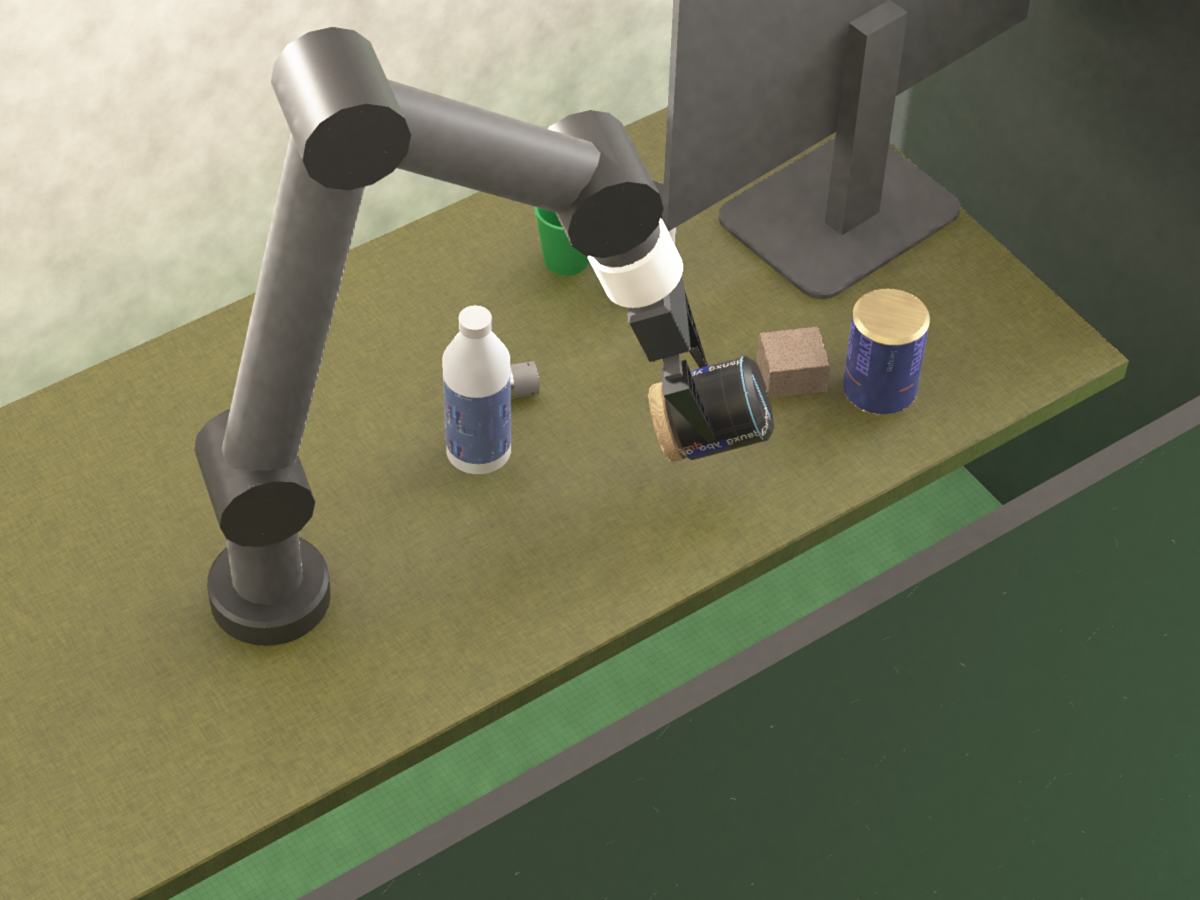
### What's the distance from my viewpoint to the jar at (724,407) in m?
2.3 m

### What's the range from the camera to the bottle at (477,395) in m?
2.3 m

